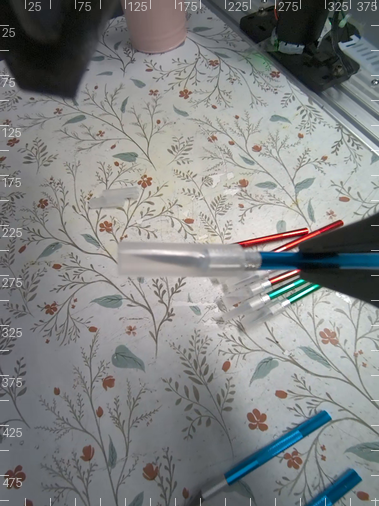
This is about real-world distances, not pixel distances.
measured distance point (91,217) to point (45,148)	5.5 inches
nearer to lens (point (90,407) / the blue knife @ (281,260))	the blue knife @ (281,260)
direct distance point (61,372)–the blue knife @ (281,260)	8.8 inches
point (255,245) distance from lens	9.2 inches
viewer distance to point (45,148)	12.2 inches
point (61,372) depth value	7.9 inches
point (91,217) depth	10.3 inches
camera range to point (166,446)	6.8 inches
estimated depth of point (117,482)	6.5 inches
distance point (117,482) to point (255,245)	9.5 inches
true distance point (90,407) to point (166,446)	2.8 inches
